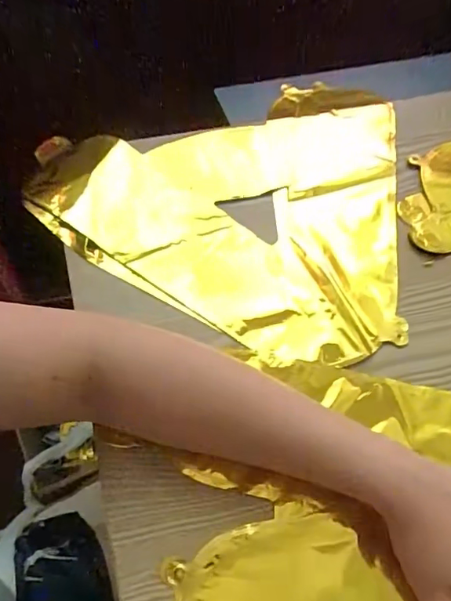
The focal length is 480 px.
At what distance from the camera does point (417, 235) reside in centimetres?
45.0

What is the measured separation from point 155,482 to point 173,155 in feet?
1.071

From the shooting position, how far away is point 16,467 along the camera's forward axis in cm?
77.0

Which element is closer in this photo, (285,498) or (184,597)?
(184,597)

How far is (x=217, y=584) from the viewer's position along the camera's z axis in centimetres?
28.1

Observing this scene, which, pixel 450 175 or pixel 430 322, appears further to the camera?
pixel 450 175

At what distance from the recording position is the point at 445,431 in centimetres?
34.0

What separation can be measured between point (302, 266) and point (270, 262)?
2.8 centimetres

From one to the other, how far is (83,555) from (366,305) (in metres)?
0.348

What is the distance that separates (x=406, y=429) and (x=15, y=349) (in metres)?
0.269

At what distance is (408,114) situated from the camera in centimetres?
58.0

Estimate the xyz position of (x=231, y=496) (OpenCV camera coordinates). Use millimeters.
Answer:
(4, 131, 310)

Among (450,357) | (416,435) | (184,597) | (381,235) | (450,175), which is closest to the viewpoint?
(184,597)

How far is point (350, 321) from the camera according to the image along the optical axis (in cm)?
39.7

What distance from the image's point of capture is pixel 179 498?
0.310m

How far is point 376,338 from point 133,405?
204 millimetres

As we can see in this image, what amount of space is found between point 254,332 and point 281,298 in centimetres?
4.2

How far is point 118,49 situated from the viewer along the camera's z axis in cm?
40.5

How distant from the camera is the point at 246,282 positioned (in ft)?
1.383

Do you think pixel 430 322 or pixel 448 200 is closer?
pixel 430 322

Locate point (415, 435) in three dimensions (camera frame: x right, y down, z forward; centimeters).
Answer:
(13.9, 9.9, 33.8)

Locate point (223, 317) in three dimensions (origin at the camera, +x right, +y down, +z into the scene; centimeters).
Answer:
(-0.1, 1.6, 40.1)

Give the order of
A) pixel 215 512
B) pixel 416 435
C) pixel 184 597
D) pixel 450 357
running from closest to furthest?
pixel 184 597, pixel 215 512, pixel 416 435, pixel 450 357
